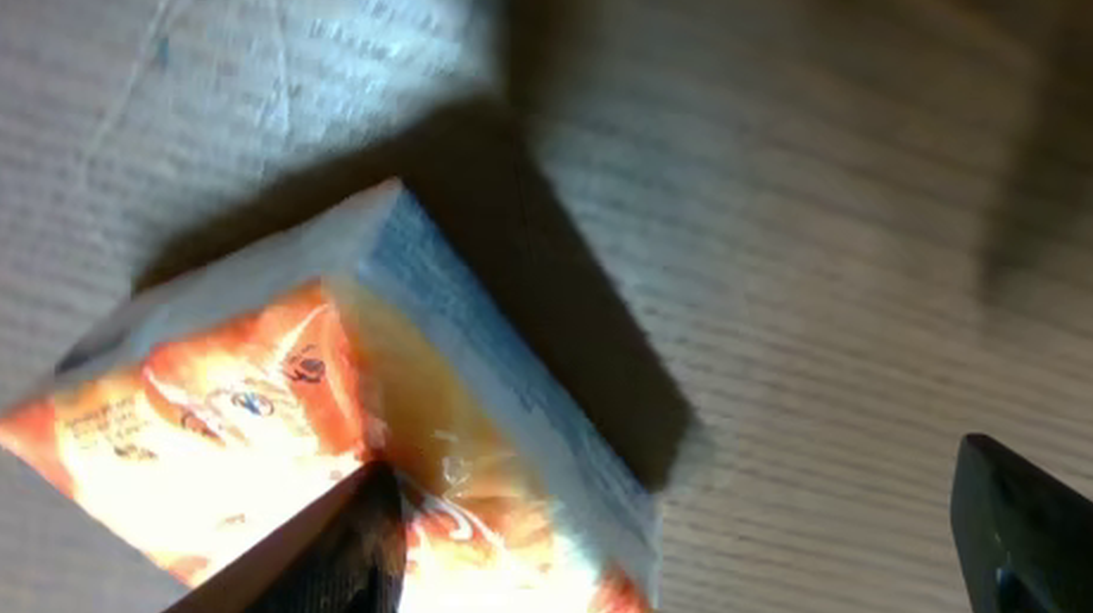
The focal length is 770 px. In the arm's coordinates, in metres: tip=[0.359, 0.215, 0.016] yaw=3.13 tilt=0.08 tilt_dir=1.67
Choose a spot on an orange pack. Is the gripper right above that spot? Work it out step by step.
Orange pack: pixel (326, 355)
Where the gripper would land: (654, 379)
Gap right in the image ≈ -0.035 m
Gap up in the image ≈ 0.025 m
Image right, in the arm's axes = (cos(yaw), sin(yaw)) = (cos(3.13), sin(3.13)) = (-1.000, 0.012)
Image up, in the arm's axes = (-sin(yaw), cos(yaw)) = (-0.012, -1.000)
Move = gap right × image right + gap up × image up = -0.035 × (-1.000, 0.012) + 0.025 × (-0.012, -1.000) = (0.035, -0.025) m
Target = tip + move = (0.359, 0.215) + (0.035, -0.025) = (0.394, 0.190) m
Length of the move = √(0.035² + (-0.025)²) = 0.043 m
Lined up (within 0.02 m)? 0.043 ≥ 0.02, so no
